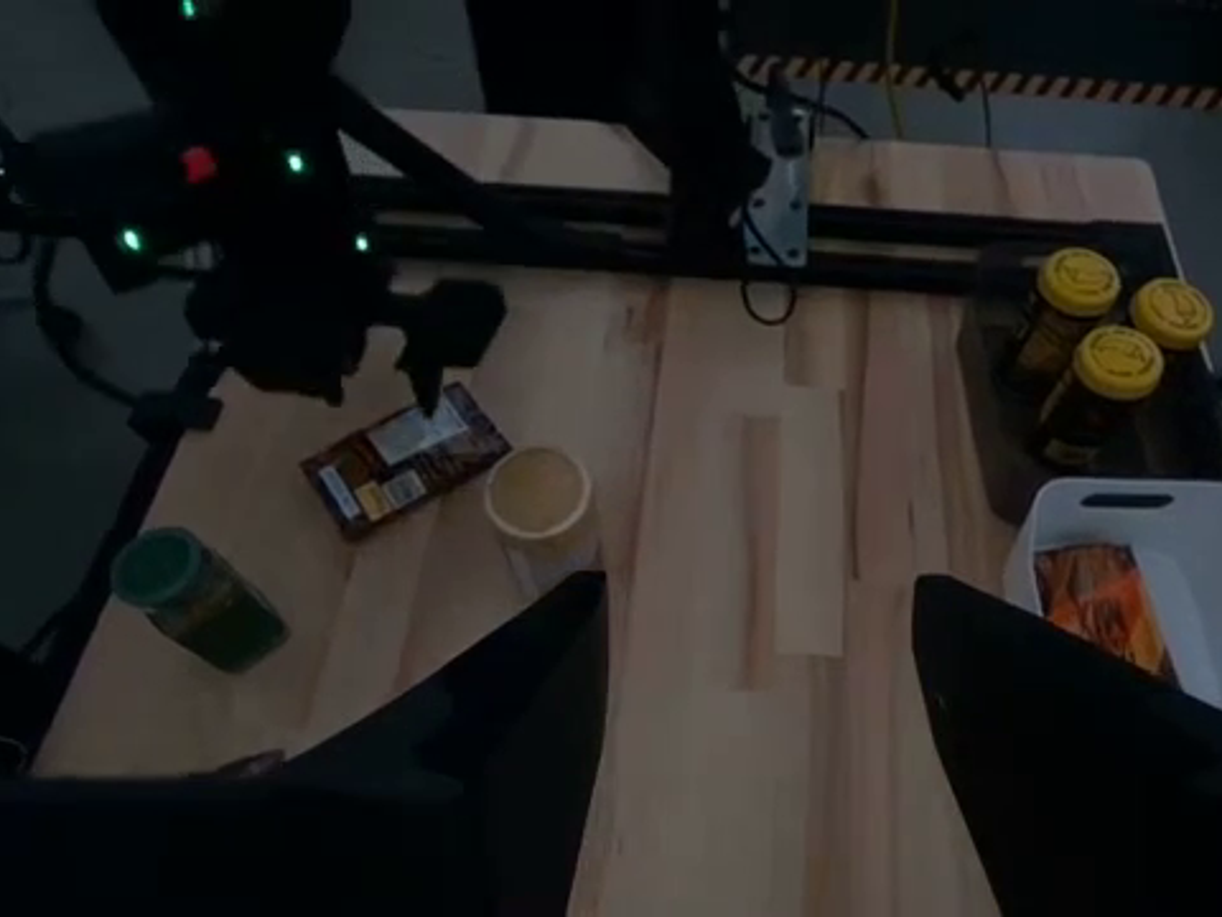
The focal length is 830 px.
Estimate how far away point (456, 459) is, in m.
0.575
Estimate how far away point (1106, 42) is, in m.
2.447
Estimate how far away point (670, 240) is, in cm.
67.4
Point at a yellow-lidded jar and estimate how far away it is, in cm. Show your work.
Position in the image: (1113, 373)
Edge pixels: (1056, 468), (1137, 332)
Size in the image = √((1137 − 1056)² + (468 − 332)²) = 158 px
Physical size ≈ 10.5 cm
Depth = focal length × physical size ÷ size in the image = 830 × 10.5 ÷ 158 = 55.2 cm
